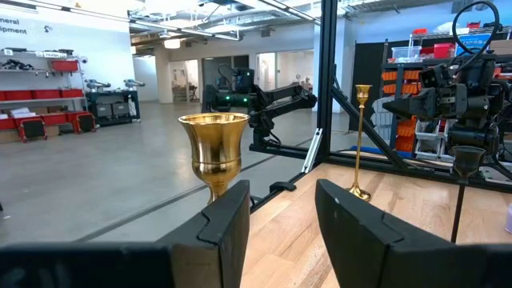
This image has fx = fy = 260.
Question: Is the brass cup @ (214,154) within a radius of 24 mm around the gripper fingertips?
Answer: no

